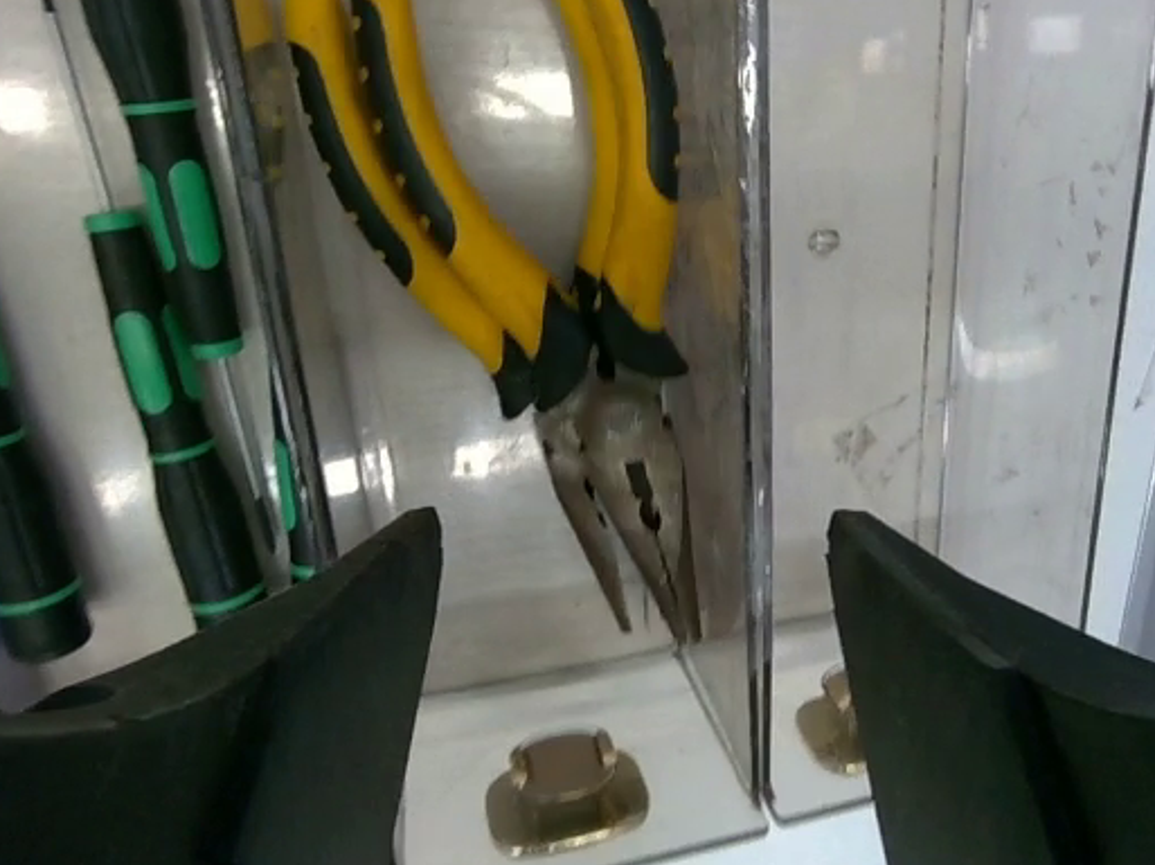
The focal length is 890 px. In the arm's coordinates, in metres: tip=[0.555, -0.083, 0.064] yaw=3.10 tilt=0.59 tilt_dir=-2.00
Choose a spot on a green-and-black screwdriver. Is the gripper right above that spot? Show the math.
Green-and-black screwdriver: pixel (199, 507)
Going straight down, the gripper lands at: (578, 436)
Offset right in the picture ≈ -0.082 m
Offset up in the picture ≈ -0.012 m
Picture right, in the arm's axes = (cos(yaw), sin(yaw)) = (cos(3.10), sin(3.10)) = (-0.999, 0.042)
Picture up, in the arm's axes = (-sin(yaw), cos(yaw)) = (-0.042, -0.999)
Move = offset right × picture right + offset up × picture up = -0.082 × (-0.999, 0.042) + (-0.012) × (-0.042, -0.999) = (0.082, 0.009) m
Target = tip + move = (0.555, -0.083) + (0.082, 0.009) = (0.637, -0.074) m
Distance to move = √(0.082² + 0.009²) = 0.082 m
Lined up (within 0.02 m)? 0.082 ≥ 0.02, so no
